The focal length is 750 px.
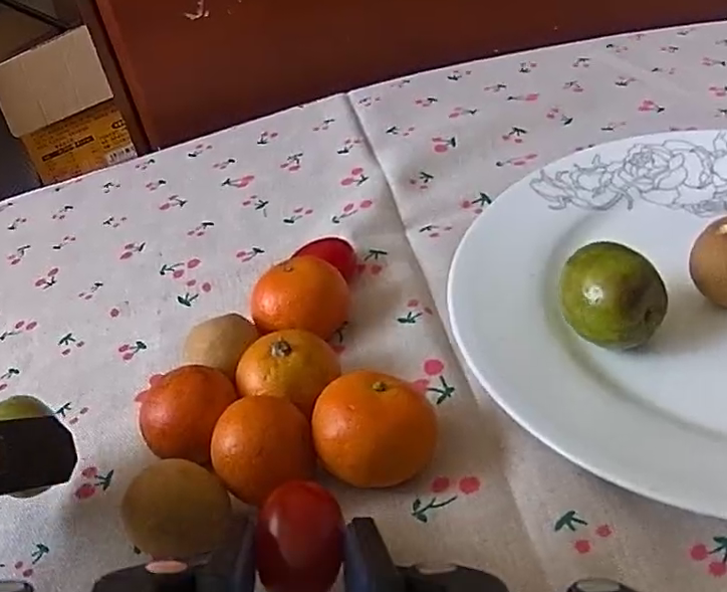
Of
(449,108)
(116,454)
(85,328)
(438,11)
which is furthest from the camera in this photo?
(438,11)

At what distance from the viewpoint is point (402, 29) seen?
1.449 feet

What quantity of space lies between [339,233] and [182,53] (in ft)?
0.734

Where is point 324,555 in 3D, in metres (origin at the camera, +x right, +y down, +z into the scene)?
(-0.007, 0.046, 0.128)

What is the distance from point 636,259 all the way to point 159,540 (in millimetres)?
146

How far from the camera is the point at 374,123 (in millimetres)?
388

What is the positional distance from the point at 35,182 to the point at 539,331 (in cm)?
56.7

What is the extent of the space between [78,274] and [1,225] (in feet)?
0.373

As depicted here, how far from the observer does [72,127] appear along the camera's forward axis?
0.599 meters

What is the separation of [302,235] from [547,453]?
0.160 metres

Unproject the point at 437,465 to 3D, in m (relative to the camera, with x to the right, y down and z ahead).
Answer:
(0.020, 0.045, 0.194)

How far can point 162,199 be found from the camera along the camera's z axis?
37.9 cm

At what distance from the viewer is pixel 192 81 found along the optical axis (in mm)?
455

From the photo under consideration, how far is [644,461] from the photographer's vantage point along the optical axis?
0.534 ft

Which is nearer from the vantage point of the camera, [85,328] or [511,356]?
[511,356]

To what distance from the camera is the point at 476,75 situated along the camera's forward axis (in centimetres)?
41.7

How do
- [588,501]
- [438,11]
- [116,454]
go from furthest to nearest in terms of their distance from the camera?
1. [438,11]
2. [116,454]
3. [588,501]

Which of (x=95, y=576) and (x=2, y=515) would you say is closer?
(x=95, y=576)

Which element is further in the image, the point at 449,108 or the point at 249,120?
the point at 249,120

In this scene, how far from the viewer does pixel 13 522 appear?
0.683ft

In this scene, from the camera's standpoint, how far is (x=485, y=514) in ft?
0.579

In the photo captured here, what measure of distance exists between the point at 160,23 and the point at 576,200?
29.4cm

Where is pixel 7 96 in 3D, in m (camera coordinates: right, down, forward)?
(-0.296, -0.174, 0.567)
